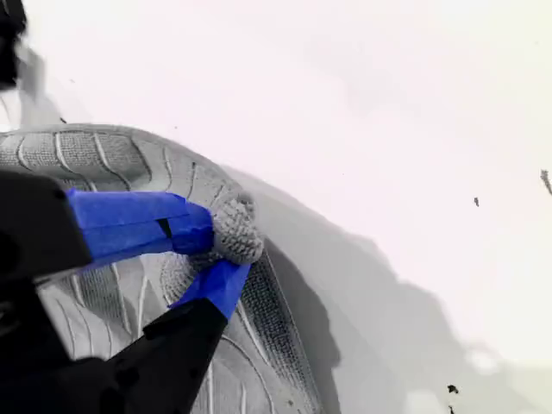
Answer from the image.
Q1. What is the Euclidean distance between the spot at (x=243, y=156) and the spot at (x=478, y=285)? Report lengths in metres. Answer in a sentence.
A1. A string stretched from the spot at (x=243, y=156) to the spot at (x=478, y=285) would measure 0.126 metres.

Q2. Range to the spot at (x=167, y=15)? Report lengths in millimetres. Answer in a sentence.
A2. The distance from the camera to the spot at (x=167, y=15) is 249 millimetres.

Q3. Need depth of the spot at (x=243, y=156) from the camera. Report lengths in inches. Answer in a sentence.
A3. Seen from the camera, the spot at (x=243, y=156) lies at a depth of 8.2 inches.

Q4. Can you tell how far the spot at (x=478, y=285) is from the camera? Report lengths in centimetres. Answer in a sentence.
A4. The depth of the spot at (x=478, y=285) is 14.4 centimetres.

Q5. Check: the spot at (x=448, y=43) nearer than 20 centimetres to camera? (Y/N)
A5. Y

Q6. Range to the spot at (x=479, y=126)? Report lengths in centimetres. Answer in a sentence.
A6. The spot at (x=479, y=126) lies at roughly 14.2 centimetres from the camera.

